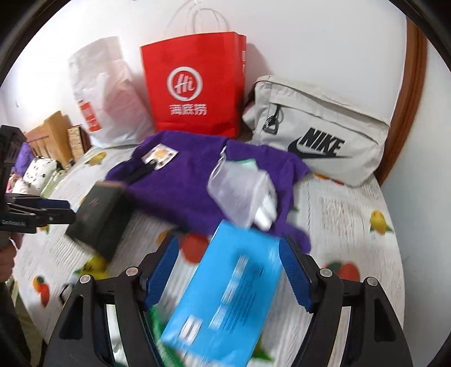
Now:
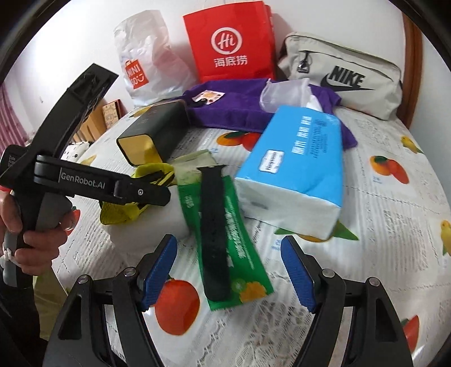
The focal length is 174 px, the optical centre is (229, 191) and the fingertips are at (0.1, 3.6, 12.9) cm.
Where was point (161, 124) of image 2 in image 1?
[102, 224]
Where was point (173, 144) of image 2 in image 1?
[117, 236]
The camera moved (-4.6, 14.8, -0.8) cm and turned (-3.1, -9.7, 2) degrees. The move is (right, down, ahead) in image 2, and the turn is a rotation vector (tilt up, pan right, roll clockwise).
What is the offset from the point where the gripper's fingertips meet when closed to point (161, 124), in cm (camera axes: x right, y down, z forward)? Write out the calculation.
In image 1: (102, 224)
Lens distortion: too large to triangulate
Depth by eye ≈ 23.1 cm
Right of the camera ≈ -10.0 cm
Down from the camera ≈ -10.0 cm
From the fingertips = (right, down, depth) − fingertips = (-10.0, -10.0, 23.1) − (0.1, 3.6, 12.9) = (-10.1, -13.6, 10.2) cm
Between the fingers? no
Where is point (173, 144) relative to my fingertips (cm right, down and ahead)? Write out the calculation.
In image 1: (117, 236)
Lens distortion: too large to triangulate
Depth by eye ≈ 26.8 cm
Right of the camera ≈ -9.2 cm
Down from the camera ≈ -7.7 cm
From the fingertips = (right, down, depth) − fingertips = (-9.2, -7.7, 26.8) − (0.1, 3.6, 12.9) = (-9.3, -11.3, 13.9) cm
Between the fingers? no
